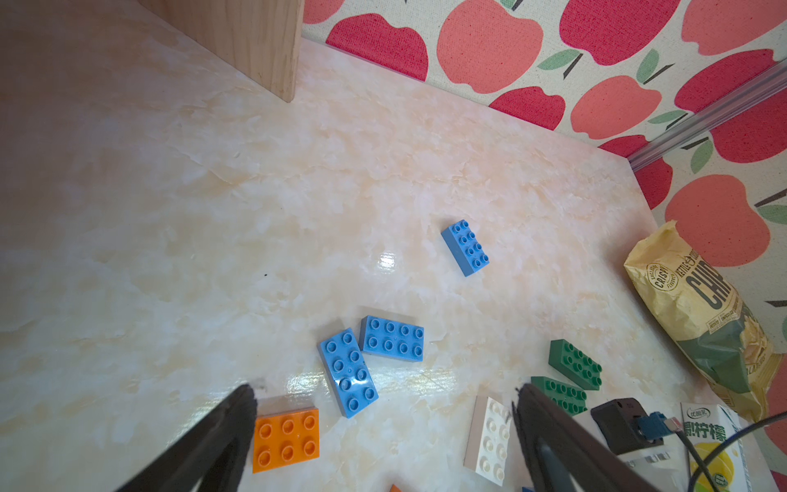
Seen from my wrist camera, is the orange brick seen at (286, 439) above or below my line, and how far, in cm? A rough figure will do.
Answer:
down by 14
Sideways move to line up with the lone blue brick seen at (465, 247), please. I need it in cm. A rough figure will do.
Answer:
right by 10
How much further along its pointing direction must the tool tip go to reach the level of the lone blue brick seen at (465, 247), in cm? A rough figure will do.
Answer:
25
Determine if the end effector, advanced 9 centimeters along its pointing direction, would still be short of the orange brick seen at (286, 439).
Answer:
No
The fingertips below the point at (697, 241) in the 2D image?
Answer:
Yes
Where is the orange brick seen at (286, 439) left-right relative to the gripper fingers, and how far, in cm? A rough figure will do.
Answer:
left by 8
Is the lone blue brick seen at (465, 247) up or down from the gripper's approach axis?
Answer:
down
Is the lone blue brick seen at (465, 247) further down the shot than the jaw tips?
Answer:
No
